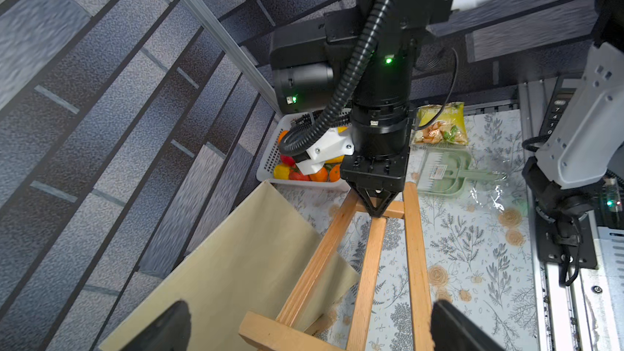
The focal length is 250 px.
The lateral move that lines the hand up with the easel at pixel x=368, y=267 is three inches to the right.
